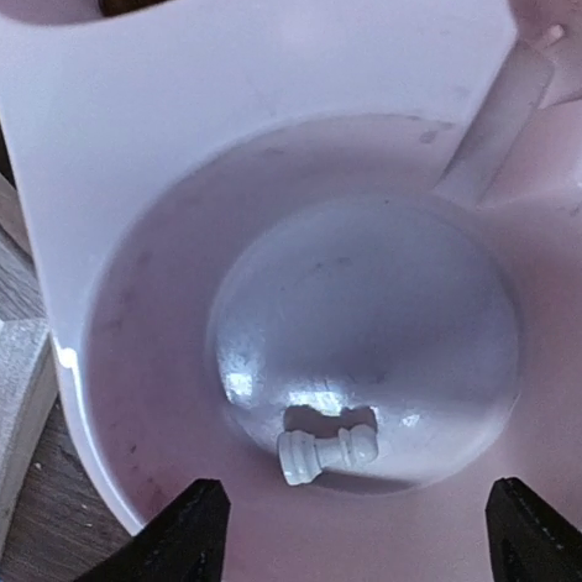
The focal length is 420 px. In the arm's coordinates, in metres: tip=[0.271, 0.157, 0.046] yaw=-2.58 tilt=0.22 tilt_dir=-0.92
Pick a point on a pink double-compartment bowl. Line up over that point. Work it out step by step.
Pink double-compartment bowl: at (318, 208)
Spot straight below the gripper: (358, 452)
Error right in the picture ~ -0.009 m
Error up in the picture ~ 0.071 m
Picture right, in the arm's axes = (cos(yaw), sin(yaw)) = (cos(-2.58), sin(-2.58)) = (-0.846, -0.533)
Picture up, in the arm's axes = (-sin(yaw), cos(yaw)) = (0.533, -0.846)
Move = error right * picture right + error up * picture up = -0.009 * (-0.846, -0.533) + 0.071 * (0.533, -0.846) = (0.045, -0.055) m
New position = tip + move = (0.271, 0.157) + (0.045, -0.055) = (0.316, 0.102) m
Distance to move = sqrt(0.045**2 + (-0.055)**2) = 0.071 m
Lined up to begin with (within 0.02 m)? 0.071 >= 0.02, so no
